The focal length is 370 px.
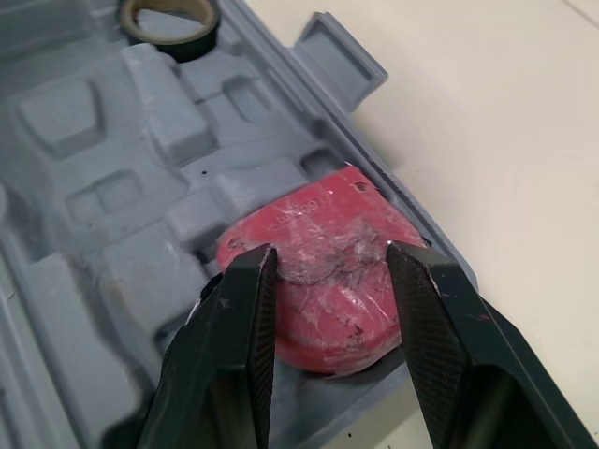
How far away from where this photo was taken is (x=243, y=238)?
11.4 centimetres

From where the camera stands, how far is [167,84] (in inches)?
5.76

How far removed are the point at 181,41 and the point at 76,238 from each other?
93 millimetres

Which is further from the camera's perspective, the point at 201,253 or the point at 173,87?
the point at 173,87

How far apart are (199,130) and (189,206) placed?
3.1 centimetres

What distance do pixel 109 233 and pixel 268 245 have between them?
6.0 cm

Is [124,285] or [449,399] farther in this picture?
[124,285]

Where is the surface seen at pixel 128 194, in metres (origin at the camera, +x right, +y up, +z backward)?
(-0.061, 0.011, -0.131)

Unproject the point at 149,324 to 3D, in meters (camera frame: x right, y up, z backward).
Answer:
(-0.046, -0.030, -0.111)

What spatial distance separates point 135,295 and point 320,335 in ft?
0.20

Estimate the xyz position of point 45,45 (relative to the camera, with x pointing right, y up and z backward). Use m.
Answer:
(-0.110, 0.077, -0.157)

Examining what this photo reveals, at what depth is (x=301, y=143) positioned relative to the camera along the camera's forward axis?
14.3 cm

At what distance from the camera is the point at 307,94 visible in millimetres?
143

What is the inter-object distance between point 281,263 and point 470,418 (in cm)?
6.1

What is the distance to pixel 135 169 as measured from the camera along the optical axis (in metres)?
0.14

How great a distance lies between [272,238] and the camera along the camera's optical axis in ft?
0.37

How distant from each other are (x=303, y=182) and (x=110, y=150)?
0.244 ft

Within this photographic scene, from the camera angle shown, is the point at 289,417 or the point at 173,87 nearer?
the point at 289,417

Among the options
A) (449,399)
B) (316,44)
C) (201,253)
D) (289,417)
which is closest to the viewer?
(449,399)

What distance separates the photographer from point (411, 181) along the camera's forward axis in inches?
5.88

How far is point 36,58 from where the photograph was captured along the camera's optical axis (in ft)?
0.51

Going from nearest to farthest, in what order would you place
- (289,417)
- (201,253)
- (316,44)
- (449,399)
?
(449,399) → (289,417) → (201,253) → (316,44)

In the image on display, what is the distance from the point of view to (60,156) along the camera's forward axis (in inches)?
5.30
